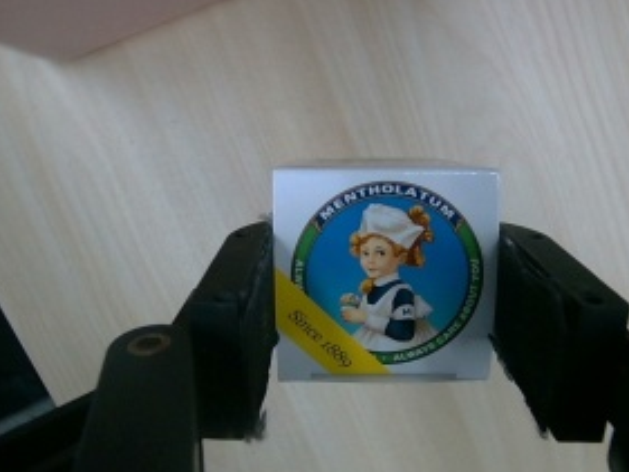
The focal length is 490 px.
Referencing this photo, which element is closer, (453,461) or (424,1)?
(424,1)

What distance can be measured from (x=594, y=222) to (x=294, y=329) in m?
0.21

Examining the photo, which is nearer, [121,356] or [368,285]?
[121,356]

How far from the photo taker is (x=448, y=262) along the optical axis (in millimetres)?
89

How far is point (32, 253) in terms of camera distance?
24.1 cm

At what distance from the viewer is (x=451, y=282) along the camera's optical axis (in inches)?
3.54

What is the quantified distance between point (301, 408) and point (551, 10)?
0.772 ft

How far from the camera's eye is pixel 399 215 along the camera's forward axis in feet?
0.29

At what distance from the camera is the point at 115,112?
230 mm

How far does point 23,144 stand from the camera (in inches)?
9.13

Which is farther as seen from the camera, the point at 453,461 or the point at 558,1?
the point at 453,461

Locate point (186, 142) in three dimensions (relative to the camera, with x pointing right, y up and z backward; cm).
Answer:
(-6.0, 4.5, -23.3)

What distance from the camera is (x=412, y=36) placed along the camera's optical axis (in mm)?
226

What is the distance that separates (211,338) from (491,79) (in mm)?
207

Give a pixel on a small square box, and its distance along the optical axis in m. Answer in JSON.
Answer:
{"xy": [386, 269], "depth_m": 0.090}

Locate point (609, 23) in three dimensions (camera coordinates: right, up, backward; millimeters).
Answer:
(144, 104, -226)

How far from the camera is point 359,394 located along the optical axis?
0.26 metres
